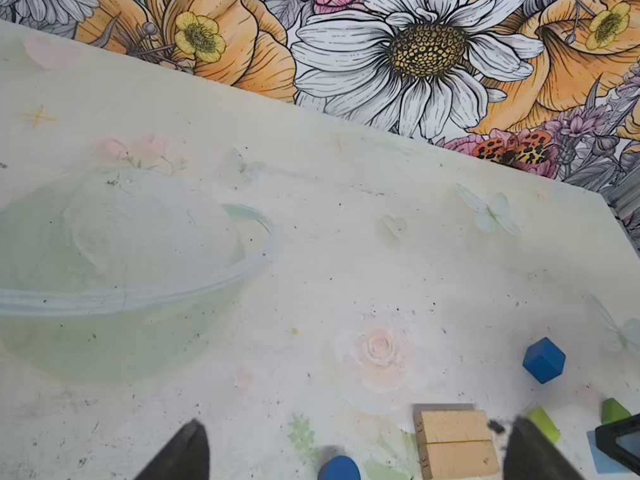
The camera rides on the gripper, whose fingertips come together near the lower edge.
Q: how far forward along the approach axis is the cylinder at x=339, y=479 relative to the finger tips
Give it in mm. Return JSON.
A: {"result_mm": 138}
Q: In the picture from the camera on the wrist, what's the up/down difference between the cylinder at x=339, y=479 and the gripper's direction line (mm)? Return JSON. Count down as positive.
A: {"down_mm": 228}
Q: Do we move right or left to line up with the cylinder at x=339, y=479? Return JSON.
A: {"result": "left"}
